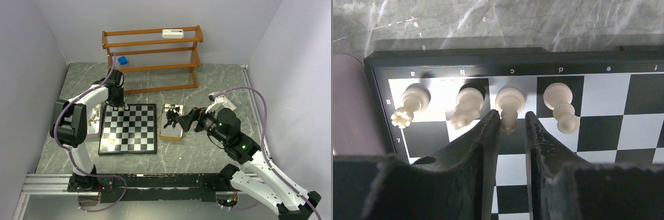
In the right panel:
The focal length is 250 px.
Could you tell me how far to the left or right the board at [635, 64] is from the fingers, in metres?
Right 0.080 metres.

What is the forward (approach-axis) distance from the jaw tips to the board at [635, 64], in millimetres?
33 millimetres.

